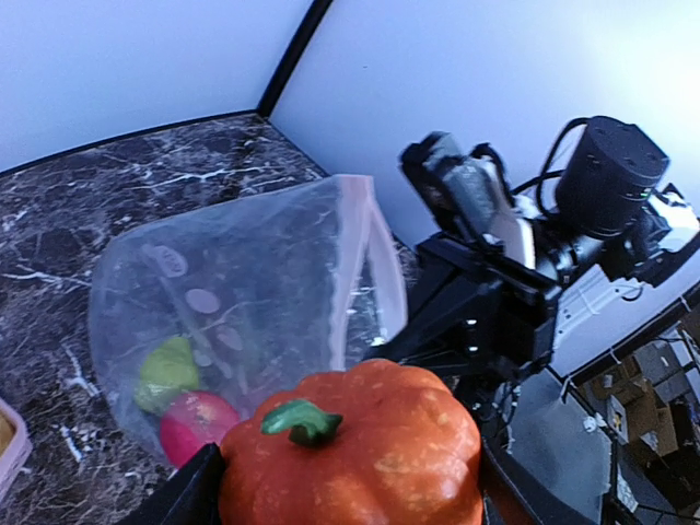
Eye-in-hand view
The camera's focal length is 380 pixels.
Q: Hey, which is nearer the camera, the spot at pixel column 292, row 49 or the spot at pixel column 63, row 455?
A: The spot at pixel column 63, row 455
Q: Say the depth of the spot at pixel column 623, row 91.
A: Around 0.494 meters
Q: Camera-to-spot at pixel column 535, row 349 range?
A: Around 0.190 meters
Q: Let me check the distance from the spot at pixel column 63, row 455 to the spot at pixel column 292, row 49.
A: Around 0.878 meters
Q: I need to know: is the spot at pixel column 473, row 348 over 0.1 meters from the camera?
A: Yes
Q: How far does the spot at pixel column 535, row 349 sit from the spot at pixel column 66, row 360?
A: Around 0.426 meters
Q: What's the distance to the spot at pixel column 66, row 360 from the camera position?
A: Around 0.317 meters
